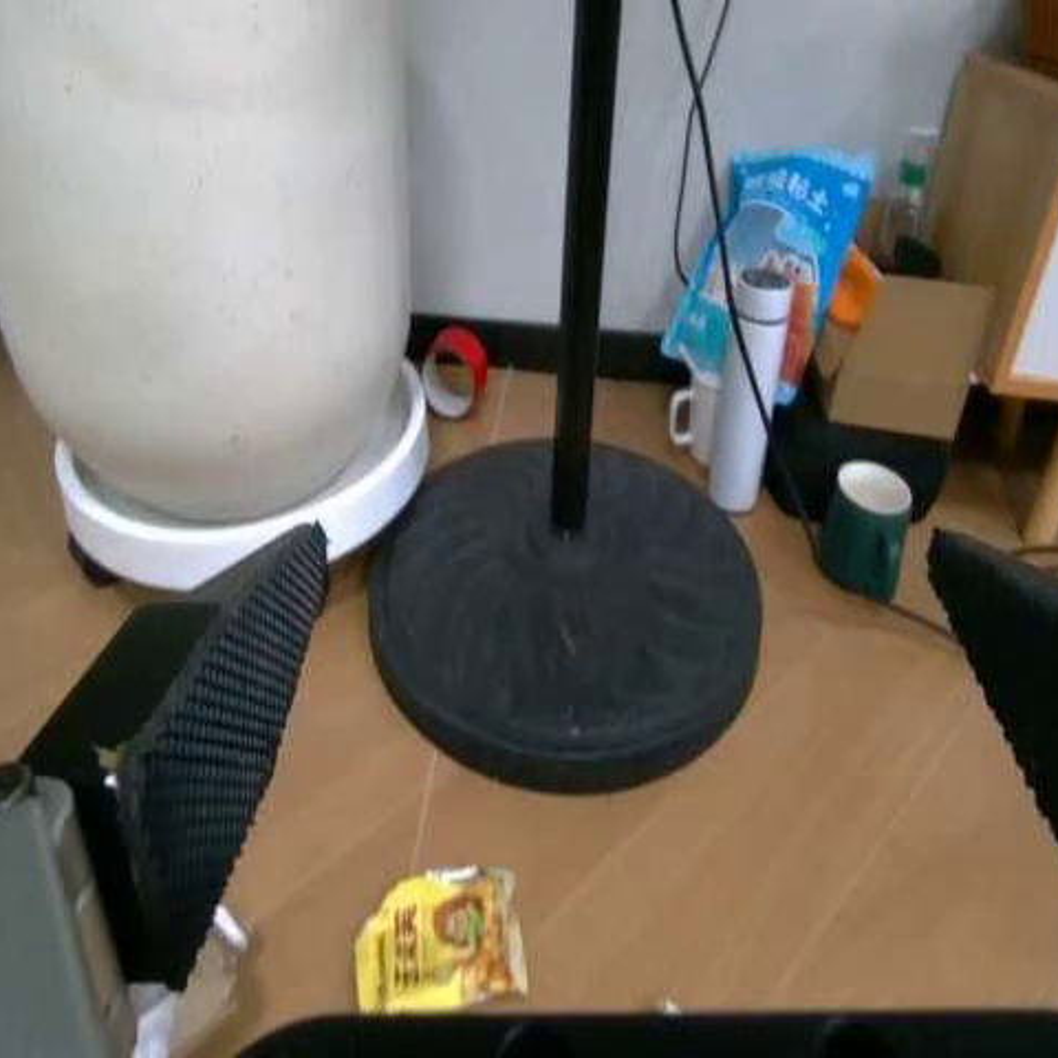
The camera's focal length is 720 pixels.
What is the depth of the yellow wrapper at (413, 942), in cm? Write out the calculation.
Actual size: about 12.7 cm
Edge pixels: (353, 949), (522, 932)
Size in pixels = sqrt((522 - 353)^2 + (949 - 932)^2) = 170 px
Depth = focal length * actual size / size in pixels = 720 * 12.7 / 170 = 53.8 cm
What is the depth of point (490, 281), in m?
1.121
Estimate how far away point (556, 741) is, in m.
0.629
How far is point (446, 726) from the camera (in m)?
0.647
